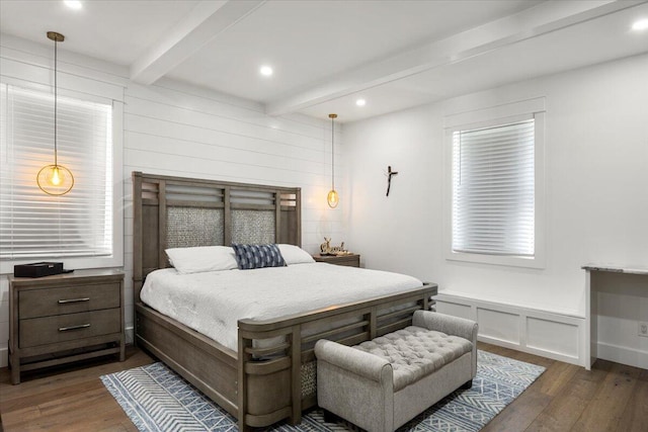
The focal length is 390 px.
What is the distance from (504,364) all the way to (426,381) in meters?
1.46

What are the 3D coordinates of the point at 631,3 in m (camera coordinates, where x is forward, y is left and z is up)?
(2.38, -1.89, 1.31)

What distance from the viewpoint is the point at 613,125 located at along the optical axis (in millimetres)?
3621

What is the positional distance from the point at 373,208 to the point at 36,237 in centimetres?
400

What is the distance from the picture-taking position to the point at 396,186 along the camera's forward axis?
540 cm

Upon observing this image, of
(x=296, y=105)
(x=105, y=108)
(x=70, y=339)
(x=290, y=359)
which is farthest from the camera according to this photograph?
(x=296, y=105)

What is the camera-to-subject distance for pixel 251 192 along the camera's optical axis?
195 inches

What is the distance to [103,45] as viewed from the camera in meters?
3.53

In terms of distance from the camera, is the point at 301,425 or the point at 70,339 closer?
the point at 301,425

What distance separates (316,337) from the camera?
258 cm

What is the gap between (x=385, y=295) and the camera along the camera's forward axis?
310cm

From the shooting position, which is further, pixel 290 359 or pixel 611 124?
pixel 611 124

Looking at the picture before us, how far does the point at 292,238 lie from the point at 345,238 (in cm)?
114

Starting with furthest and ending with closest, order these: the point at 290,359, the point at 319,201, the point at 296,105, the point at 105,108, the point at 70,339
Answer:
the point at 319,201 > the point at 296,105 > the point at 105,108 > the point at 70,339 > the point at 290,359

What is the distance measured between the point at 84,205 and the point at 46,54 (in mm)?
1414

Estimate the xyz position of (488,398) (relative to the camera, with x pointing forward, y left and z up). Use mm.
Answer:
(2818, -1197, -1326)

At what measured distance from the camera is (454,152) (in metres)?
4.79

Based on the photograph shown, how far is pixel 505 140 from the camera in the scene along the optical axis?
436 cm

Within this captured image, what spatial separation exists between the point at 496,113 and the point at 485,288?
2000mm

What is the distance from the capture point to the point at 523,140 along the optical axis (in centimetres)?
422

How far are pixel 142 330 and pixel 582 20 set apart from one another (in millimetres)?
4434

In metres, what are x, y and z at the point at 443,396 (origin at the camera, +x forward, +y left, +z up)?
(2.62, -0.81, -1.22)

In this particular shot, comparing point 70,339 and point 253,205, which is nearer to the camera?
point 70,339
